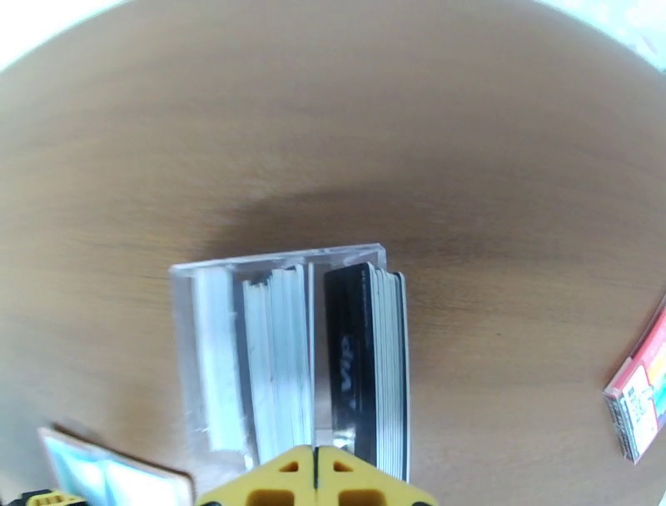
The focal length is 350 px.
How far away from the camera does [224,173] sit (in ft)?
0.695

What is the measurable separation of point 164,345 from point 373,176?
0.563ft

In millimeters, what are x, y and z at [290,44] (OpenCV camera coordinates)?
(-26, -170, 214)

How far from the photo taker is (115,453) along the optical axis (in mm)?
210

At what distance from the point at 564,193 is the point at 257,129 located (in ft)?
0.715

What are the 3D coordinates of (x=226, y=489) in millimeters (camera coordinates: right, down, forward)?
(-22, 47, 64)

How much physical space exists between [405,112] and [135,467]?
0.323 metres

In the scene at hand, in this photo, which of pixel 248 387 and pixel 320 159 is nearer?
pixel 248 387

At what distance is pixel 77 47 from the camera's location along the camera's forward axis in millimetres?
229

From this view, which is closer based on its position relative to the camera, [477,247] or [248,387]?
[248,387]

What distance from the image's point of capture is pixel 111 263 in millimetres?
214

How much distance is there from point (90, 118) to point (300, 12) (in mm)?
196

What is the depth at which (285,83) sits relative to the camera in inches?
8.38

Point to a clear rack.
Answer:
(208, 349)

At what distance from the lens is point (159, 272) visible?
212 mm

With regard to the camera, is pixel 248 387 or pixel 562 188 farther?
pixel 562 188

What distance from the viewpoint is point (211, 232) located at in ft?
0.692

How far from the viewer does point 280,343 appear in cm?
13.8
